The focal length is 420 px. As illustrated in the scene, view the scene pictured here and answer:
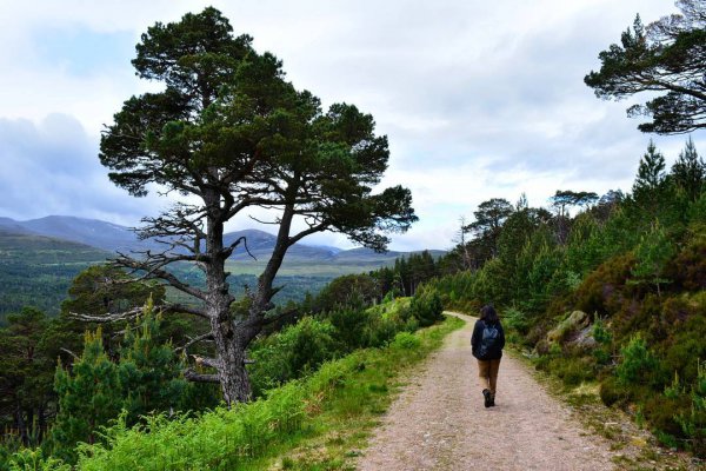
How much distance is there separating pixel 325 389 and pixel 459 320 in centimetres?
2762

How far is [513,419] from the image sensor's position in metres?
7.93

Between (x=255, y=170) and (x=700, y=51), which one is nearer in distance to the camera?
(x=255, y=170)

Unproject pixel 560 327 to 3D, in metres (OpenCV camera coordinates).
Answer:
(7.52, 3.34, 15.30)

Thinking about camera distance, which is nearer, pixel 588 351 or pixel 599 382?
pixel 599 382

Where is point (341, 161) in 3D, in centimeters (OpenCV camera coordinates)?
(-32, -211, 1215)

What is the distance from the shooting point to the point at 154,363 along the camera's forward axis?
15438 millimetres

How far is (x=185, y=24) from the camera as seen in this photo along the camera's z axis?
15.0 m

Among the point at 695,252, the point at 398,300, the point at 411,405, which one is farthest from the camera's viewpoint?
the point at 398,300

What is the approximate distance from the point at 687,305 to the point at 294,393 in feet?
30.4

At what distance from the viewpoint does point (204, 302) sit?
1476 cm

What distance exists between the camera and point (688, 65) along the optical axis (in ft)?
57.1

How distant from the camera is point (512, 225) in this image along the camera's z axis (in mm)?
34469

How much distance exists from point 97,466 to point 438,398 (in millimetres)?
6979

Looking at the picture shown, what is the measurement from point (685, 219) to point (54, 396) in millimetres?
41738

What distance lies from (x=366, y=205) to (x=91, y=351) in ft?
40.5

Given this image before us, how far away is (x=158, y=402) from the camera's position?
15.0 meters

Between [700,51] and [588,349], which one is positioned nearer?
[588,349]

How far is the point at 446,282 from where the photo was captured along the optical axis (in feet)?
210

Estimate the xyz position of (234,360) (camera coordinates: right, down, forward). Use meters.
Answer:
(-3.92, 4.16, 14.02)

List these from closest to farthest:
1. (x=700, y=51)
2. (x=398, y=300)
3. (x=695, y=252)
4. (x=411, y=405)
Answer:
(x=411, y=405)
(x=695, y=252)
(x=700, y=51)
(x=398, y=300)

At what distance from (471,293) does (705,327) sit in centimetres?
4213

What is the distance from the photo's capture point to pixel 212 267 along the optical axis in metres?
14.5
